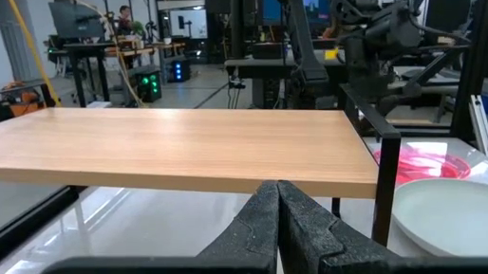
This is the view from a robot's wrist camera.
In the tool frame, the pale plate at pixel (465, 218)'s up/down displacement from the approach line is 173 millimeters down.
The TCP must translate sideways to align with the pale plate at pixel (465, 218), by 276 millimeters to the right.
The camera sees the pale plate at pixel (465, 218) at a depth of 405 millimeters.
